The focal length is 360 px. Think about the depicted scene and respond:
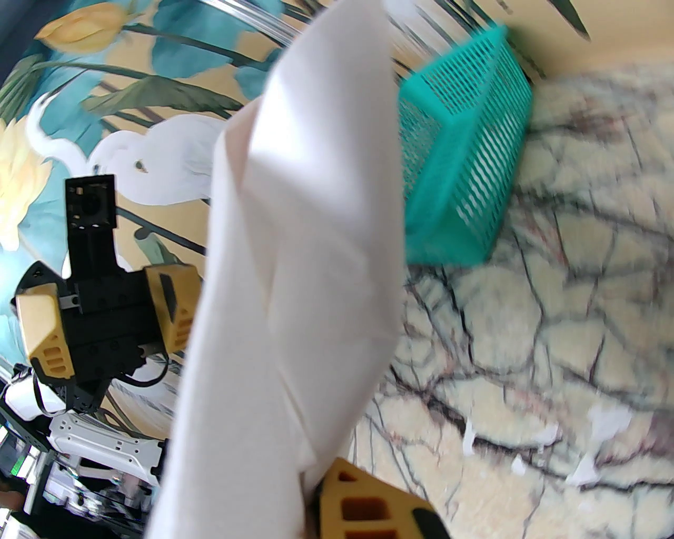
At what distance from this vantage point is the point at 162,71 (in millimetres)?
607

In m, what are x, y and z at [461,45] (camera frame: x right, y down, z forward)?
(0.223, -0.321, 0.379)

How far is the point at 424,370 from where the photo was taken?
1.075 ft

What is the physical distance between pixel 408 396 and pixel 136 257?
0.584 m

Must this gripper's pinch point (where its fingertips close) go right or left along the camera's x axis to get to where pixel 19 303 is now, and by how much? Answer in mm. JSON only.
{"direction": "left", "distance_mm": 146}

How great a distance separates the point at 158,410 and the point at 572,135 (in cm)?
91.7

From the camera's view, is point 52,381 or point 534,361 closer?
point 52,381

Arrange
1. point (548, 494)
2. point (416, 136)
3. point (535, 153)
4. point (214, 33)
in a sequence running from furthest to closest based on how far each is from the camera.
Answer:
point (214, 33) > point (416, 136) > point (535, 153) > point (548, 494)

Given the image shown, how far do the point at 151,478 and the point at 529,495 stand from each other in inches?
17.52

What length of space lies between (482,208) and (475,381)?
15.8 cm

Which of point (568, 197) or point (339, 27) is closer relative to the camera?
point (339, 27)

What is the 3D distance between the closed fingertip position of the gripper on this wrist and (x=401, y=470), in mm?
241

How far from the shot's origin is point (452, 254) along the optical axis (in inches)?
12.32

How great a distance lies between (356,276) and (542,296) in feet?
0.819

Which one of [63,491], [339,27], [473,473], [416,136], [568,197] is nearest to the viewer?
[339,27]

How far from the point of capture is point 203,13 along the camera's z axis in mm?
596

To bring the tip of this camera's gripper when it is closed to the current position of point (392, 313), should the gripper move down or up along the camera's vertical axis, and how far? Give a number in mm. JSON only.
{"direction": "up", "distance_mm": 39}

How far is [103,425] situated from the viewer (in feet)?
1.468

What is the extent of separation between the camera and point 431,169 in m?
0.512

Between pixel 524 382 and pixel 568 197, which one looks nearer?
pixel 524 382

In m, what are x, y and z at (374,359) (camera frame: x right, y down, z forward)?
(0.016, 0.020, 0.078)

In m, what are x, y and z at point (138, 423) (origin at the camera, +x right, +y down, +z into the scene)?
(-0.403, 0.368, 0.733)

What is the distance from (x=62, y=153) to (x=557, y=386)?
86.6 cm

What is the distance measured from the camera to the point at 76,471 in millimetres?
698

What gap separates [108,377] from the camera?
202 mm

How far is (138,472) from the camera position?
390 mm

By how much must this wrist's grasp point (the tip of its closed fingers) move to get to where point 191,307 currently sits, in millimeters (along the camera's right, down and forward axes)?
(-63, -30, 95)
